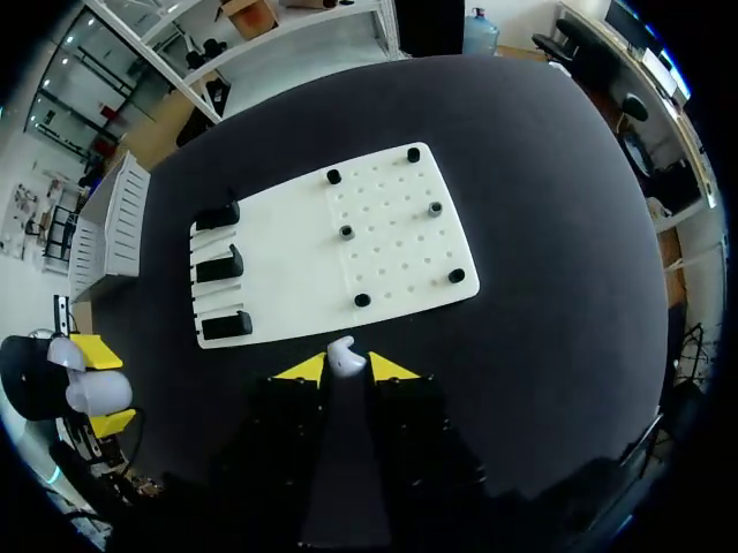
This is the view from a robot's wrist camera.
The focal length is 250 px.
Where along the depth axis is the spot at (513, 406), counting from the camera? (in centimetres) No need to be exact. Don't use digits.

Seventeen centimetres

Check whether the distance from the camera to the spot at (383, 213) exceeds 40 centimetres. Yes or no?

No

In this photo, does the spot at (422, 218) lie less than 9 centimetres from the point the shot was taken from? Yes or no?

No

